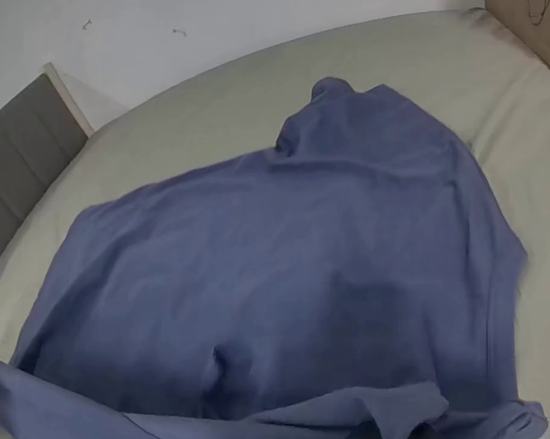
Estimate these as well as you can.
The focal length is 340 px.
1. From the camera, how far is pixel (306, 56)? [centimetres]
75.6
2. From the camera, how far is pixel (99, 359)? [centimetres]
30.9
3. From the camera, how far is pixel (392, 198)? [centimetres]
28.1
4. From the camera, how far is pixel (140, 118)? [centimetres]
102.7
